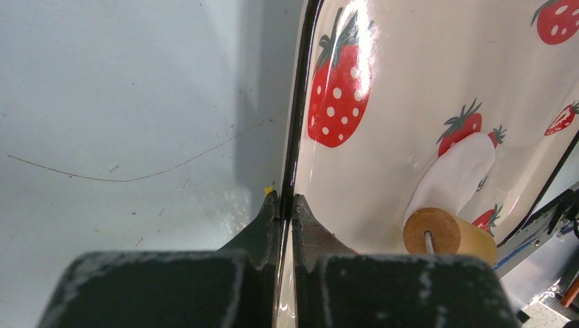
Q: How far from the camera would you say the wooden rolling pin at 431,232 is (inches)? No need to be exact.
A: 8in
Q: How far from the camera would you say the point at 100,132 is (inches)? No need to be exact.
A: 4in
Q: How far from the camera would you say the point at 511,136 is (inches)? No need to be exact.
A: 10in
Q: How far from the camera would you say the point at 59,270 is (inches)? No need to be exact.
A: 5in
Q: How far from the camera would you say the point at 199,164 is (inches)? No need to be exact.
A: 5in
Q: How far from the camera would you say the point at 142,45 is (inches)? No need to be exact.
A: 4in
